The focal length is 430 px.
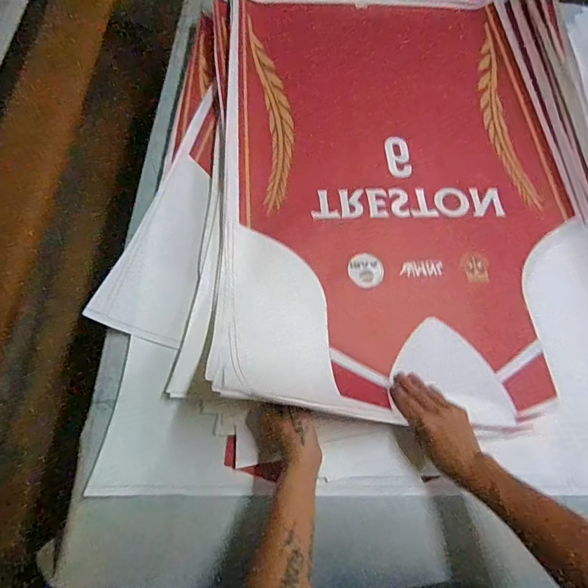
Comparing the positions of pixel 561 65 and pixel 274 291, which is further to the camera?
pixel 561 65

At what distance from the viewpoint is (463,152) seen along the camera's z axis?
2.729 ft

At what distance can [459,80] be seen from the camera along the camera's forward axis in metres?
0.905

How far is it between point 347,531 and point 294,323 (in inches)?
11.28

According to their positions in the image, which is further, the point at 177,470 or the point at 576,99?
the point at 576,99

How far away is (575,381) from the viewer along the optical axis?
670 mm

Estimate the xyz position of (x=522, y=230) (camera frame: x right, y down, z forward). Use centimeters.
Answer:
(40.0, -11.3, 76.7)

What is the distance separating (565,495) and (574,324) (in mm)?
249

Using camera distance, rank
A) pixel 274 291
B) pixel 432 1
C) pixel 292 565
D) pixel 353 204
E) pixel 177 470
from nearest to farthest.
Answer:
1. pixel 292 565
2. pixel 177 470
3. pixel 274 291
4. pixel 353 204
5. pixel 432 1

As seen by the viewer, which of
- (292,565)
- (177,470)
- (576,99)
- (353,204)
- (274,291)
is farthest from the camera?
(576,99)

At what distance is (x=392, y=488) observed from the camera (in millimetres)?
602

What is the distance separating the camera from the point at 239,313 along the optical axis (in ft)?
2.082

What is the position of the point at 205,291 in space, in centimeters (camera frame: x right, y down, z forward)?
(-13.8, -0.5, 65.8)

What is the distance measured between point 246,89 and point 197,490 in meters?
0.696

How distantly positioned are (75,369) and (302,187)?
2.032ft

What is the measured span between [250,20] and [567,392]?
2.961 feet

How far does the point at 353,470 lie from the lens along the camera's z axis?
0.604 m

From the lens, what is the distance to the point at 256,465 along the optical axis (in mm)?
589

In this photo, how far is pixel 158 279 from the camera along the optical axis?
0.652 metres

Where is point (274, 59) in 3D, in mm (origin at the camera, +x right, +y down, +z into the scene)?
(-42, -494, 877)

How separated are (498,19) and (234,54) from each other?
0.597 metres

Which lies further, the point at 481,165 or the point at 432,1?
the point at 432,1

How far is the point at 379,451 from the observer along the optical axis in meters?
0.613
